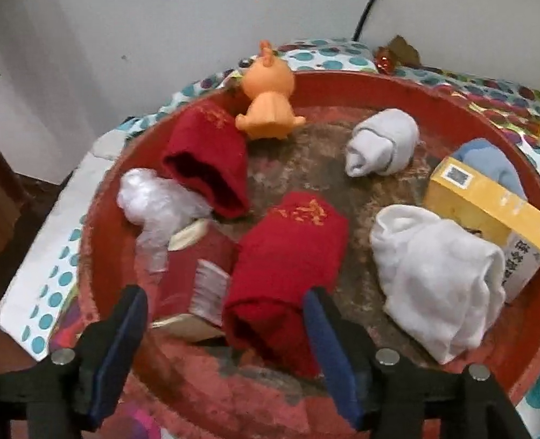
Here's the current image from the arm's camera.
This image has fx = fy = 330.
Query: depth from camera for point <196, 265>
Result: approximately 6.0 in
Query: In this photo, does point <235, 427> lie less than 10 in from the point the shot was taken from? Write 1 for yes and 0 for no.
Result: 1
Query: Depth reading at point <0, 125>?
Result: approximately 38.5 in
Query: Depth comparison between point <93, 396> and point <25, 75>: which is farther?
Result: point <25, 75>
Query: Find the distance between point <345, 176> and the camera.
Result: approximately 10.1 in
Query: Report the point-to-point distance between point <235, 427> and point <0, 125>.
Result: approximately 56.9 in
Query: Give the depth of point <418, 145> relative to the camera.
Result: approximately 10.8 in
